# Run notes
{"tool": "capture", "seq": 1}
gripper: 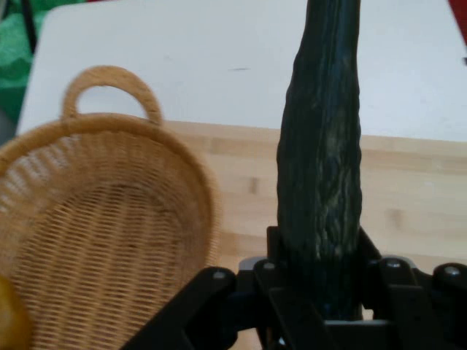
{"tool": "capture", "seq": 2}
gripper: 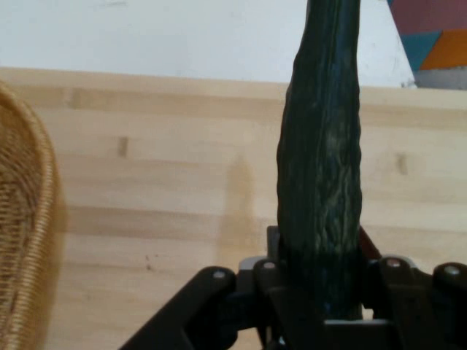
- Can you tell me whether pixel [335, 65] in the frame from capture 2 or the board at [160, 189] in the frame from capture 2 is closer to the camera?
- pixel [335, 65] in the frame from capture 2
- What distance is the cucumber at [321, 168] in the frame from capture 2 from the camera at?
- about 0.149 meters
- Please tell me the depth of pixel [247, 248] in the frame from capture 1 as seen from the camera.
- about 0.459 meters
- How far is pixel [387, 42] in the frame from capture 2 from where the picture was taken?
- about 0.468 meters
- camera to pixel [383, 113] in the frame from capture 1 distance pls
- about 0.547 meters
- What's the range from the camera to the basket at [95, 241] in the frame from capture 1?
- about 0.462 meters
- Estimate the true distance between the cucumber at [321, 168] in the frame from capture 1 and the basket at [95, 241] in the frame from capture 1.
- about 0.365 meters
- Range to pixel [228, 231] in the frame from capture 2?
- about 0.370 meters
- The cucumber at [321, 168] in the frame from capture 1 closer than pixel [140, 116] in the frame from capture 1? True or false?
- true
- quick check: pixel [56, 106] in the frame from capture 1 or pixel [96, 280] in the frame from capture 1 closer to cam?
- pixel [96, 280] in the frame from capture 1
